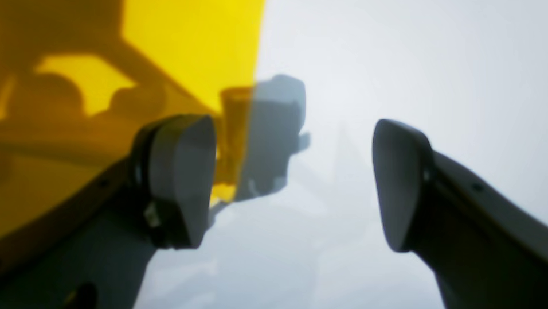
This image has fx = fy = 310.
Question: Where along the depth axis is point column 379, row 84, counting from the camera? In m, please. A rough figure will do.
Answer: Estimated at 0.17 metres.

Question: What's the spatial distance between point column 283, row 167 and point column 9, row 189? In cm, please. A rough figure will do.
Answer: ~12 centimetres

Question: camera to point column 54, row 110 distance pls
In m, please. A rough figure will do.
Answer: Looks like 0.12 metres.

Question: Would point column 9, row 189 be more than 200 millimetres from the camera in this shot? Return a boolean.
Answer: false

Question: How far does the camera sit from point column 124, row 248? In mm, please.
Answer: 76 millimetres or so.

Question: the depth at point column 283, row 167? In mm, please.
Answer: I'd estimate 177 millimetres.

